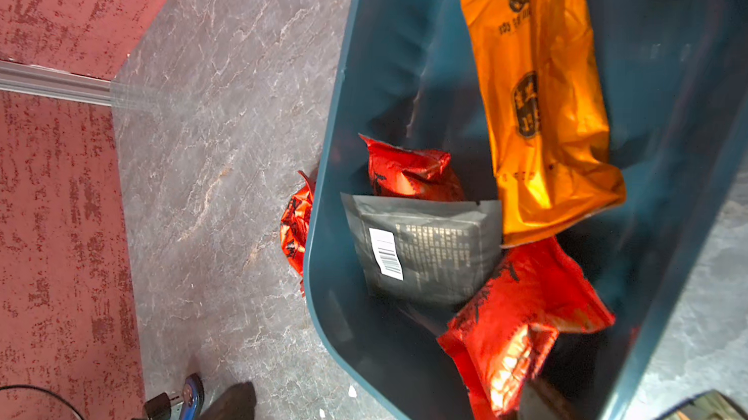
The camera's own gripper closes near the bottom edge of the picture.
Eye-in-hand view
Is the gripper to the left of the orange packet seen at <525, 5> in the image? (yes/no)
Yes
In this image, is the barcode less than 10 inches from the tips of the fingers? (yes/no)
Yes
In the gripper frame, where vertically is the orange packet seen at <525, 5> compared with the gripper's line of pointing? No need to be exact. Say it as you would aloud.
Four inches up
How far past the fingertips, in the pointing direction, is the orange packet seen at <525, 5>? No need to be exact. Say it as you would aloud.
Five inches
